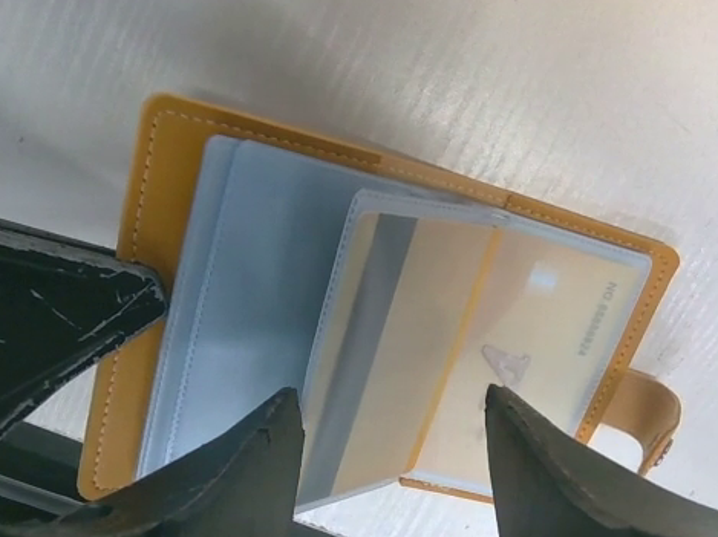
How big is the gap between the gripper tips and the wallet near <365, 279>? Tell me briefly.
The distance separating the wallet near <365, 279> from the fingertips is 3.1 cm.
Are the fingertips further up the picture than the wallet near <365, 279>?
No.
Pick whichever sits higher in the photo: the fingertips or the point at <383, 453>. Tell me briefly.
In the photo, the fingertips appear higher than the point at <383, 453>.
